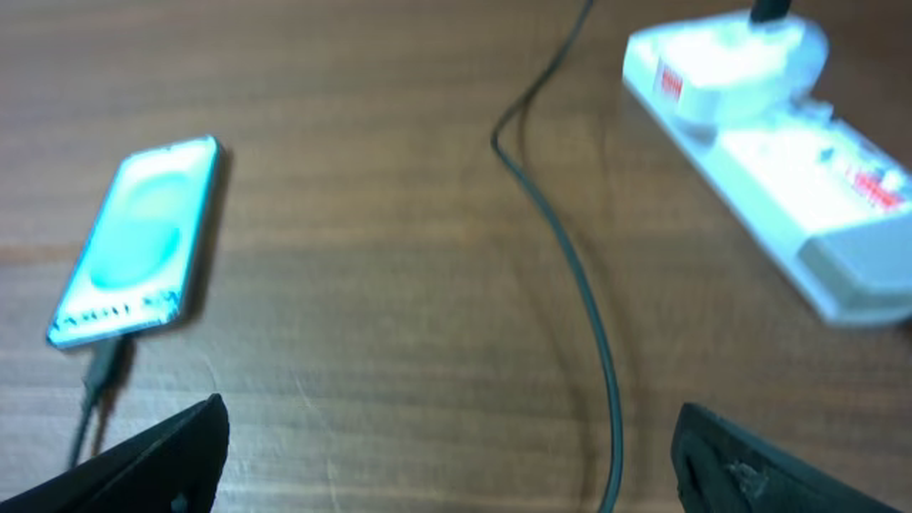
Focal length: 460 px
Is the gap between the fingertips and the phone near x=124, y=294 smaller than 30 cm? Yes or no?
Yes.

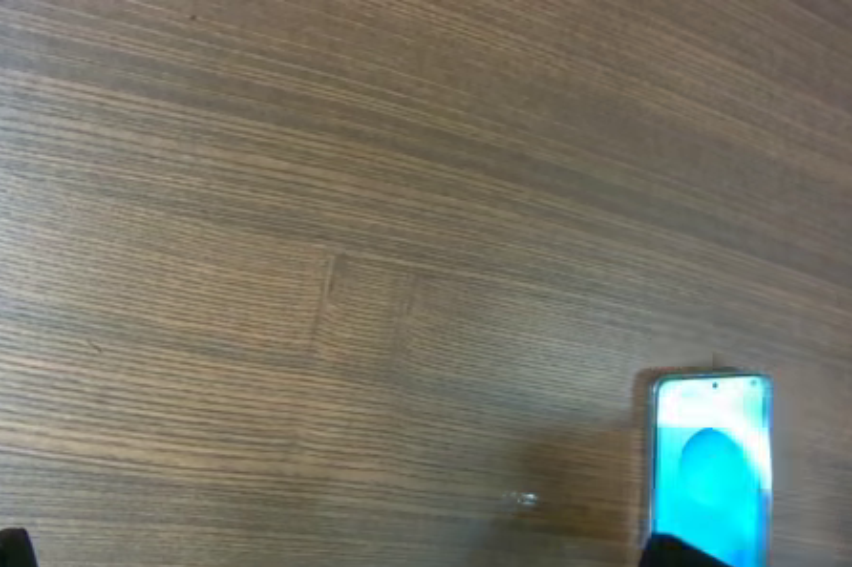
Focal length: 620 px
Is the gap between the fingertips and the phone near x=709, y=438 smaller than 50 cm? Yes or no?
Yes.

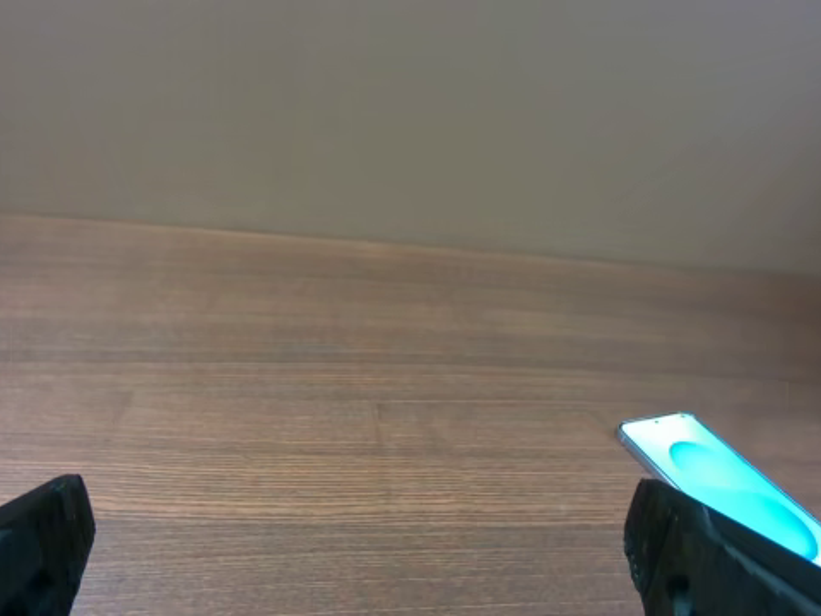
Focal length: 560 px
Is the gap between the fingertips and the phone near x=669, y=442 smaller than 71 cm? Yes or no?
Yes.

